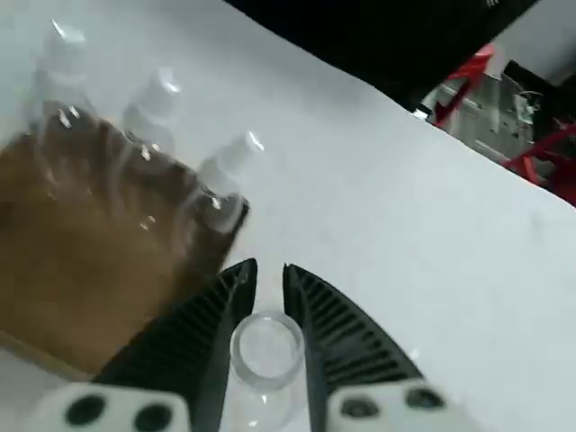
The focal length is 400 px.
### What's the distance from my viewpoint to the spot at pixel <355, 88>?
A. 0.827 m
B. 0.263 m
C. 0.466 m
C.

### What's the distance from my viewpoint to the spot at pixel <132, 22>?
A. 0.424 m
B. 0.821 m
A.

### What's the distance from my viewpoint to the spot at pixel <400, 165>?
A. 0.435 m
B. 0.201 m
A.

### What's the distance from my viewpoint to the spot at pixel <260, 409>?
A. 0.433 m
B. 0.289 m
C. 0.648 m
B.

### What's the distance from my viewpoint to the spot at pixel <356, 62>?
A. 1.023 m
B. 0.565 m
B.

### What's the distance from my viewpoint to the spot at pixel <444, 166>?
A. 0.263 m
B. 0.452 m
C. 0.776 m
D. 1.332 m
B.

